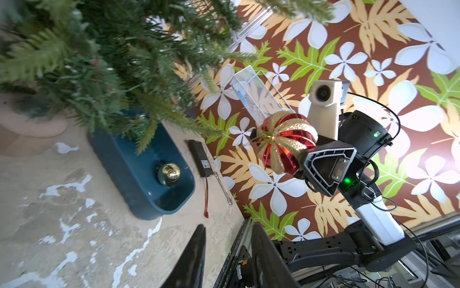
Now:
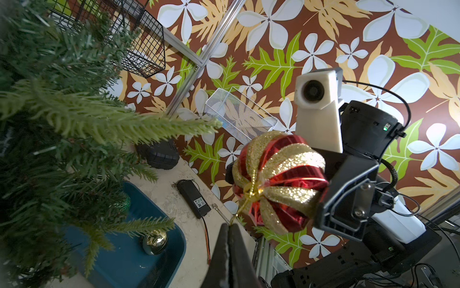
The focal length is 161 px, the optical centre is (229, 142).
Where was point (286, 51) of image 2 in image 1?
[320, 51]
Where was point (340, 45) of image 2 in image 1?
[372, 61]
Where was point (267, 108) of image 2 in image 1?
[288, 99]
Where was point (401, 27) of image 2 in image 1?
[432, 61]
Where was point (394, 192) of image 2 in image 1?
moved
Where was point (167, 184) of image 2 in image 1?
[180, 139]
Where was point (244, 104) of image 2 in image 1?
[267, 90]
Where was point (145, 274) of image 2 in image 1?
[155, 198]
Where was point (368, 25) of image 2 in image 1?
[403, 49]
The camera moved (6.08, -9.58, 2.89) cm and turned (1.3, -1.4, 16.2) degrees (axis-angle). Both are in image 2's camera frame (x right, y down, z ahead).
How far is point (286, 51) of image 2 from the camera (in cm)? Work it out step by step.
Same point in image 1: (320, 51)
Lens distortion: small, but non-square pixels can throw off triangulation
Depth by eye ≈ 66.4 cm
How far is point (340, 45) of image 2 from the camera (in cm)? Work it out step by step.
Same point in image 1: (372, 61)
Lens distortion: small, but non-square pixels can throw off triangulation
Depth by eye ≈ 60.1 cm
